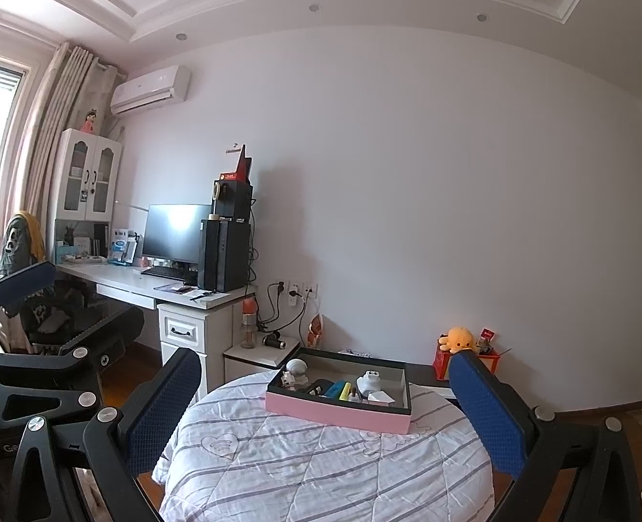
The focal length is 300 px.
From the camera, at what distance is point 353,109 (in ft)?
5.367

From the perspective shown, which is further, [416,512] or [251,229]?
[251,229]

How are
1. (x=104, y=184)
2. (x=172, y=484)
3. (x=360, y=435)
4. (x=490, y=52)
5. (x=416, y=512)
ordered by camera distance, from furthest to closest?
(x=104, y=184)
(x=490, y=52)
(x=360, y=435)
(x=172, y=484)
(x=416, y=512)

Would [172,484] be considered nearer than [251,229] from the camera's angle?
Yes

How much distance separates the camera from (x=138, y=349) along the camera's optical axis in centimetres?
204.0

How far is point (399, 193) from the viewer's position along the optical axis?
159.5 cm

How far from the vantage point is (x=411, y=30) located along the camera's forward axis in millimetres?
1524

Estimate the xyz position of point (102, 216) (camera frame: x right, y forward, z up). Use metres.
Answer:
(-1.822, 1.981, 0.381)

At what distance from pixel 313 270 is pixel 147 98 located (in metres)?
1.926

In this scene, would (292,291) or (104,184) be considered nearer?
(292,291)

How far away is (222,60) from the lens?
182.1cm

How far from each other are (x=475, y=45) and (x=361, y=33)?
803 mm

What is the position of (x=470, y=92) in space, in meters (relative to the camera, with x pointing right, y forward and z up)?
(0.932, 1.477, 1.064)

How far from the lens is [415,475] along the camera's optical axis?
356 millimetres

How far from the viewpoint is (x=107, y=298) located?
2.085 meters

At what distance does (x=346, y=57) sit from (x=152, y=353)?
259.4 cm

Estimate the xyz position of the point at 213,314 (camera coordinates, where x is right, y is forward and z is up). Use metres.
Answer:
(-0.503, 1.319, -0.252)

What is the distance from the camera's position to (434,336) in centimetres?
156.7

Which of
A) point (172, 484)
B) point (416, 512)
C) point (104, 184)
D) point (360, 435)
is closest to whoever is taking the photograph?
point (416, 512)

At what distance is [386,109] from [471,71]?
0.682 metres

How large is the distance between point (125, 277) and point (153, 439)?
1847mm

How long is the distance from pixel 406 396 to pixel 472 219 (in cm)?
128.1

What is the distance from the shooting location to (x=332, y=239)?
65.93 inches
